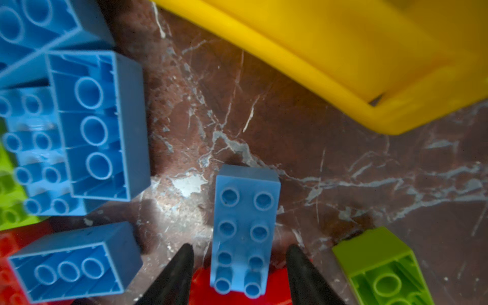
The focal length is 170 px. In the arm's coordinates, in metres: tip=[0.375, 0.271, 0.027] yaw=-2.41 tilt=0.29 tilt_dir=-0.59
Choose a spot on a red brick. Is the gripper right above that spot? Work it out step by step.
Red brick: pixel (200, 288)
Going straight down, the gripper lands at: (239, 251)
Offset right in the image ≈ -0.023 m
Offset up in the image ≈ -0.028 m
Image right, in the arm's axes = (cos(yaw), sin(yaw)) = (cos(-2.41), sin(-2.41)) = (-0.744, -0.668)
Image up, in the arm's axes = (-sin(yaw), cos(yaw)) = (0.668, -0.744)
Move = offset right · image right + offset up · image up = -0.023 · (-0.744, -0.668) + (-0.028) · (0.668, -0.744) = (-0.002, 0.036) m
Target = tip + move = (0.375, 0.271) + (-0.002, 0.036) = (0.373, 0.307) m
Distance to move = √((-0.002)² + 0.036²) = 0.036 m
Lined up (within 0.02 m)? 0.036 ≥ 0.02, so no
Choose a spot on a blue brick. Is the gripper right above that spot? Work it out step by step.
Blue brick: pixel (247, 217)
Going straight down, the gripper lands at: (239, 251)
Offset right in the image ≈ 0.004 m
Offset up in the image ≈ 0.023 m
Image right, in the arm's axes = (cos(yaw), sin(yaw)) = (cos(-2.41), sin(-2.41)) = (-0.744, -0.668)
Image up, in the arm's axes = (-sin(yaw), cos(yaw)) = (0.668, -0.744)
Move = offset right · image right + offset up · image up = 0.004 · (-0.744, -0.668) + 0.023 · (0.668, -0.744) = (0.012, -0.020) m
Target = tip + move = (0.375, 0.271) + (0.012, -0.020) = (0.387, 0.251) m
Distance to move = √(0.012² + (-0.020)²) = 0.023 m
Lined up (within 0.02 m)? 0.023 ≥ 0.02, so no
